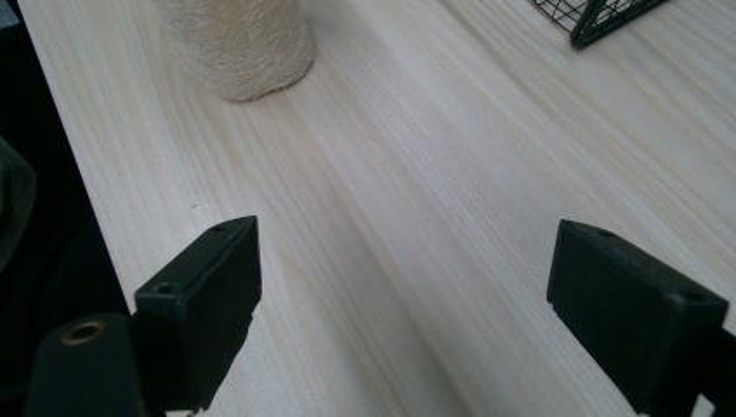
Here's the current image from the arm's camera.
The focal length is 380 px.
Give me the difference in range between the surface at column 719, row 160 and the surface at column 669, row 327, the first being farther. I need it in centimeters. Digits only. 10.0
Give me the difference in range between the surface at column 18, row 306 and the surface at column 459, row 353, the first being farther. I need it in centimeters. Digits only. 11.4
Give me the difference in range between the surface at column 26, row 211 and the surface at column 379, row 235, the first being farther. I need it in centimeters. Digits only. 12.2
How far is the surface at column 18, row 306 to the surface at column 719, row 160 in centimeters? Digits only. 41.8
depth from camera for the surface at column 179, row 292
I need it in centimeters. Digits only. 6.3
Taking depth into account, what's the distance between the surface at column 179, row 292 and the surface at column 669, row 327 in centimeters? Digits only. 8.2
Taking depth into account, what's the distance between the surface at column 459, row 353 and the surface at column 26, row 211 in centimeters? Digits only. 33.2
